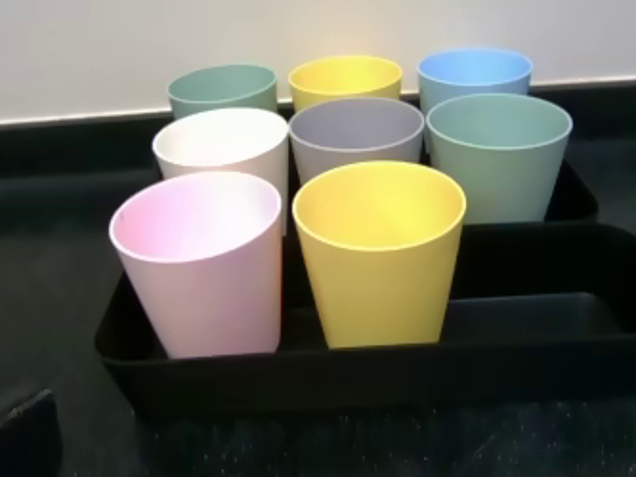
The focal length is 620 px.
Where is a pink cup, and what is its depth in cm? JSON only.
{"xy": [195, 226], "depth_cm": 30.6}
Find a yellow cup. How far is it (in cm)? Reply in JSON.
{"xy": [379, 210], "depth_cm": 29.9}
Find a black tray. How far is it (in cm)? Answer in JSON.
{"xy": [566, 319], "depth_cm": 32.7}
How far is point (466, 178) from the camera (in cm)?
32.1
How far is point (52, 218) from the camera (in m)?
0.461
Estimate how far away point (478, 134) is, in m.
0.361
